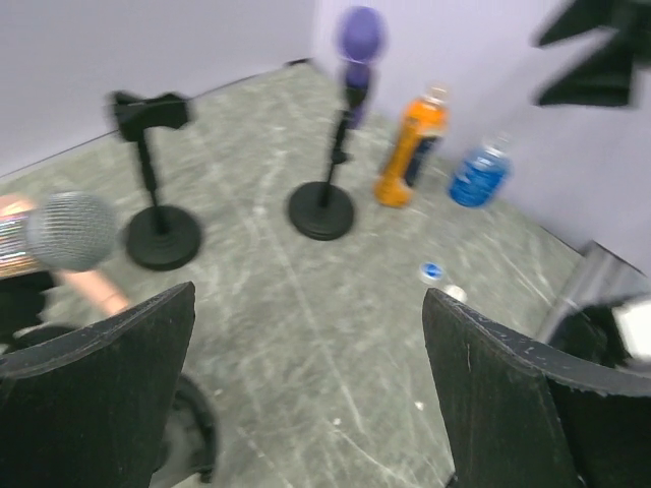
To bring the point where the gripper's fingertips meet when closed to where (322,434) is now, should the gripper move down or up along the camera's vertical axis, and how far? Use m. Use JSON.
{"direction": "down", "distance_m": 0.197}

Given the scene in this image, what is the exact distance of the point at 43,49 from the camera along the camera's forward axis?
20.82 inches

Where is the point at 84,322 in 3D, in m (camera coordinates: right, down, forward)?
(-0.291, 0.093, 0.481)

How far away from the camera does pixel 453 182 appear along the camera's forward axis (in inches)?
22.35

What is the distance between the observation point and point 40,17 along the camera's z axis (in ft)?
1.65

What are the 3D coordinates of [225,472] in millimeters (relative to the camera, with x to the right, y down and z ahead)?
(-104, 238, 415)

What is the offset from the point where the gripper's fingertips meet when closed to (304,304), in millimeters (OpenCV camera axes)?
(-21, 62, 397)

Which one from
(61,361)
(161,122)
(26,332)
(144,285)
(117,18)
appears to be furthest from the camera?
(117,18)

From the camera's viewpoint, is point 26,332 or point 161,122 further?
point 26,332

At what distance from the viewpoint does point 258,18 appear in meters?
0.76

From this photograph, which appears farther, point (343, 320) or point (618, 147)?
point (618, 147)

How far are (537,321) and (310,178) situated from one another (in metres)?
0.42

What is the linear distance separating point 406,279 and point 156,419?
1.681ft

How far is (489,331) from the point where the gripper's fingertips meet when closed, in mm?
70

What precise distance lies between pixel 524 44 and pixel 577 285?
15.54 inches

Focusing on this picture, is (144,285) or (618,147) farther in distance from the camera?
(618,147)

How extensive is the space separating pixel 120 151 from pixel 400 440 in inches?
23.72

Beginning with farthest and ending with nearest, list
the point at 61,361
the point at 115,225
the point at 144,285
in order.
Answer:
the point at 144,285, the point at 115,225, the point at 61,361

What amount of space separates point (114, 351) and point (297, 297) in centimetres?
45.9

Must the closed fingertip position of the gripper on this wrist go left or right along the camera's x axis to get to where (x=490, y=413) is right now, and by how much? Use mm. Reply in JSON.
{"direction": "right", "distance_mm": 42}

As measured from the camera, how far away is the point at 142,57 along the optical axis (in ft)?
2.11

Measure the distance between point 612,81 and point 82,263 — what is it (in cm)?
43.3

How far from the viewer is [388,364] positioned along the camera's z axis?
515 mm

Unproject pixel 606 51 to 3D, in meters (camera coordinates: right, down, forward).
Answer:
(0.228, -0.158, 0.318)

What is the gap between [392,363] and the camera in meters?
0.52

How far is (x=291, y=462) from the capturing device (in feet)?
1.42

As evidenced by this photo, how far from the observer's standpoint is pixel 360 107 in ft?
1.66
